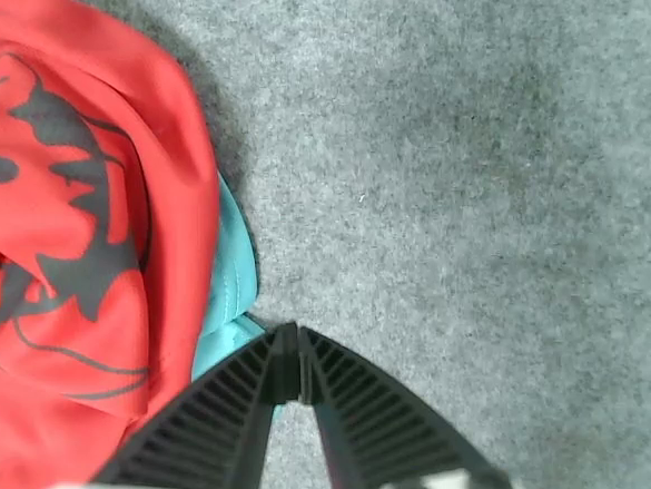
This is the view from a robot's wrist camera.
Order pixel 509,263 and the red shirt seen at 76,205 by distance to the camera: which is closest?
The red shirt seen at 76,205
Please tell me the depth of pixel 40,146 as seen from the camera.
16.7 cm
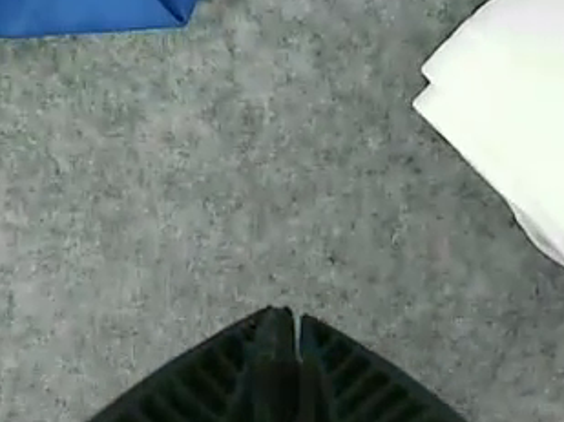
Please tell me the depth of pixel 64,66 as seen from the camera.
24.3 cm
